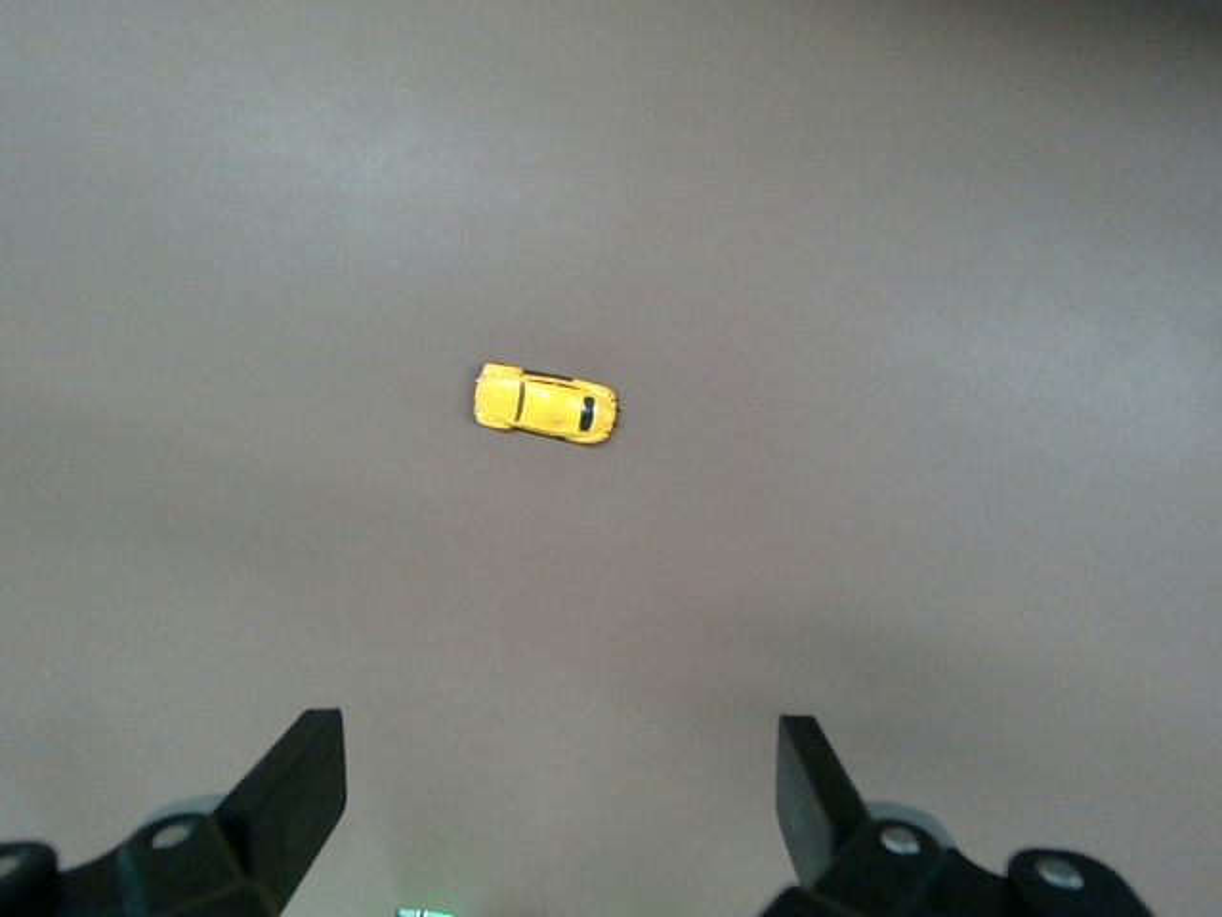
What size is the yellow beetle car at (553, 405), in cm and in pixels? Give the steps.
Physical size ≈ 10.5 cm
Opposite edges: (476, 392), (615, 416)
Apparent size = √((615 − 476)² + (416 − 392)²) = 141 px
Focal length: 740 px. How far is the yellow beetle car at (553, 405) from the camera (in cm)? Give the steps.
Distance from the camera = focal length × physical size / apparent size = 740 × 10.5 / 141 = 55.1 cm
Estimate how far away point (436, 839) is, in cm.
62.6
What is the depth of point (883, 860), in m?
0.10
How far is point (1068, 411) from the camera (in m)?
0.57
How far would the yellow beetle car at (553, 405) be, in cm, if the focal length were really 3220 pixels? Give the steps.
Distance from the camera = focal length × physical size / apparent size = 3220 × 10.5 / 141 = 239.8 cm
